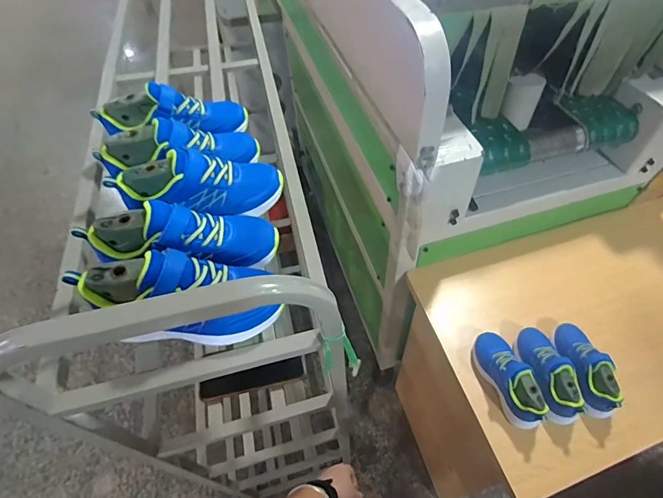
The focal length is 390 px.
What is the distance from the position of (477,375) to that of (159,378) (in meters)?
0.538

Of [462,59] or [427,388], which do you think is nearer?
[462,59]

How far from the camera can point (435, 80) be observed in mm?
504

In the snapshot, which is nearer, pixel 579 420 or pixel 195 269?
pixel 195 269

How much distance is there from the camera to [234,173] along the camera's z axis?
0.503 metres

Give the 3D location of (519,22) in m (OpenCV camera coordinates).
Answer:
(0.320, -0.384, 0.622)

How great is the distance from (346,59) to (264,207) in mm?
463

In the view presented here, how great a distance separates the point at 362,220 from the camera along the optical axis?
1009mm

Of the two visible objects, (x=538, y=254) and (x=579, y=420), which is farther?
(x=538, y=254)

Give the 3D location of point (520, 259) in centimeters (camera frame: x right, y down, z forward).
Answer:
(44.9, 2.6, 86.9)

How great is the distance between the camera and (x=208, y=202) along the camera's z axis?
491 mm

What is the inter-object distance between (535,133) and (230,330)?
841 mm

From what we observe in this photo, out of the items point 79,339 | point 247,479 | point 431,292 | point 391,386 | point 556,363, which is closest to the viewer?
point 79,339

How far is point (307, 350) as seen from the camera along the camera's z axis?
425mm

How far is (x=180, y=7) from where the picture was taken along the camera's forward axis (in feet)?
3.957

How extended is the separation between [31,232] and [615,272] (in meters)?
2.159

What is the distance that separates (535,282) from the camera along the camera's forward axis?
833mm

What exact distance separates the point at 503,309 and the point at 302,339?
53.8 centimetres

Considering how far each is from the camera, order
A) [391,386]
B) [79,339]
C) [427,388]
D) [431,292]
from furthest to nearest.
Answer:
[391,386] → [427,388] → [431,292] → [79,339]

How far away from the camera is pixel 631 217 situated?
891mm

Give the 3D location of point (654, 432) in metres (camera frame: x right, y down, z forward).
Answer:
(0.557, 0.317, 0.607)

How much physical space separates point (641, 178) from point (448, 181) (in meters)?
0.535

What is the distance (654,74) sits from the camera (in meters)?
0.777
